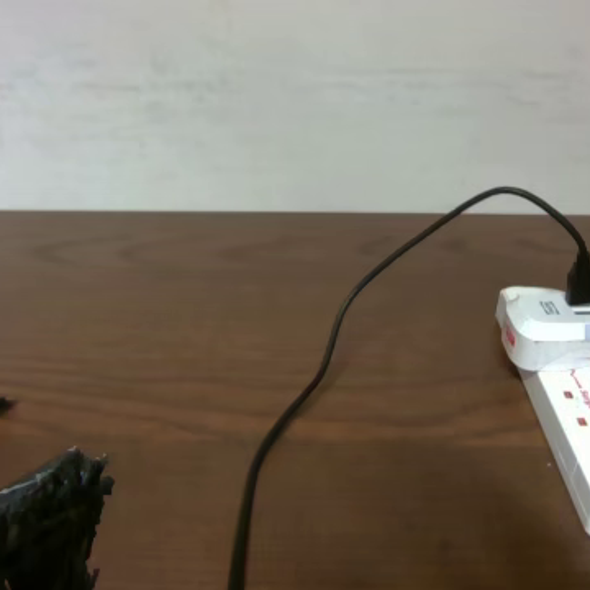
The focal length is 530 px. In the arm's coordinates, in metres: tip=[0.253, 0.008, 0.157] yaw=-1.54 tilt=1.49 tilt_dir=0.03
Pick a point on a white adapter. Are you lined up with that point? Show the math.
White adapter: at (562, 338)
Going straight down, the gripper lands: below the image
Error right in the image ≈ 0.134 m
Error up in the image ≈ 0.204 m
Image right, in the arm's axes = (cos(yaw), sin(yaw)) = (cos(-1.54), sin(-1.54)) = (0.031, -1.000)
Image up, in the arm's axes = (-sin(yaw), cos(yaw)) = (1.000, 0.031)
Move = error right * image right + error up * image up = 0.134 * (0.031, -1.000) + 0.204 * (1.000, 0.031) = (0.208, -0.128) m
Goal = tip + move = (0.253, 0.008) + (0.208, -0.128) = (0.461, -0.120) m
Distance to move = sqrt(0.208^2 + (-0.128)^2) = 0.244 m
Lined up (within 0.02 m)? 0.244 >= 0.02, so no
